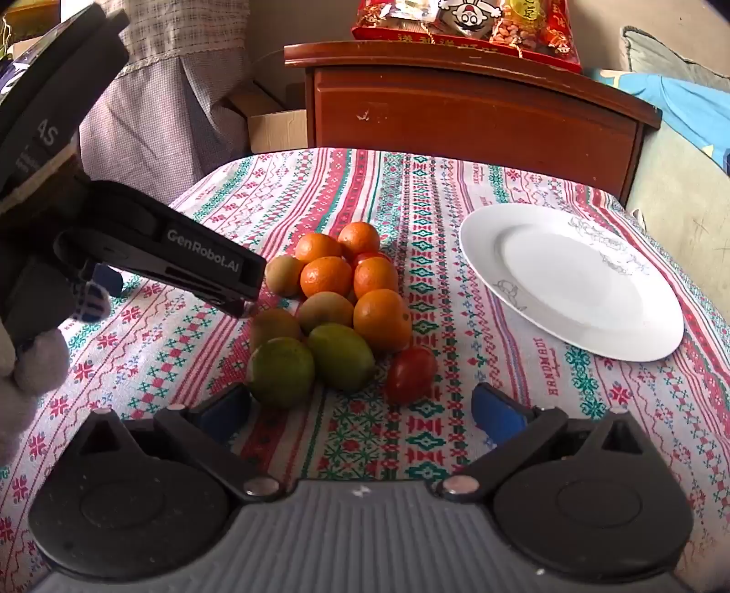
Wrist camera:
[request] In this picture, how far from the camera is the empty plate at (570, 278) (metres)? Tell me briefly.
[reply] Around 0.225 m.
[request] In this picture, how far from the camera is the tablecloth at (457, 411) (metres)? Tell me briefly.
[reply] Around 0.149 m.
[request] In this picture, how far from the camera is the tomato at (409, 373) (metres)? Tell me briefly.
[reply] Around 0.148 m.
